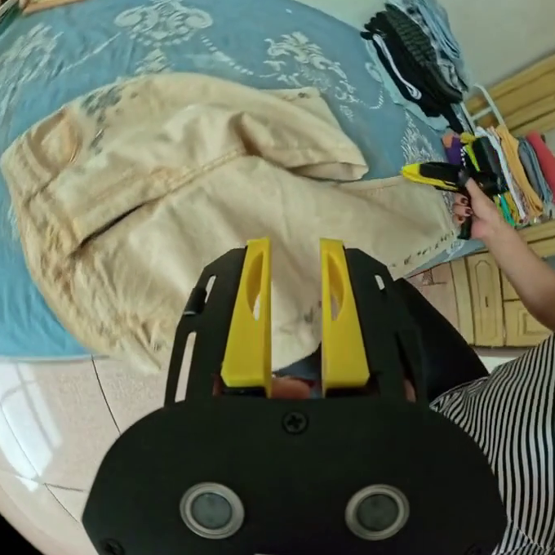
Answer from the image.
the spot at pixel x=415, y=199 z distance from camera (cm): 63.4
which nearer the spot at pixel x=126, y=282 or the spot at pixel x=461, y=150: spot at pixel x=126, y=282
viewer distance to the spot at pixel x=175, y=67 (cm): 36.8
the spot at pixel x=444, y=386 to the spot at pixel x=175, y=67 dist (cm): 96.3
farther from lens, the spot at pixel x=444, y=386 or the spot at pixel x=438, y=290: spot at pixel x=438, y=290
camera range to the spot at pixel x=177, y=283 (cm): 34.0
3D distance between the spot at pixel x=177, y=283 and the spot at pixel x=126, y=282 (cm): 8.2
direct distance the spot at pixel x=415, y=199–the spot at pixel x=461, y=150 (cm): 56.2
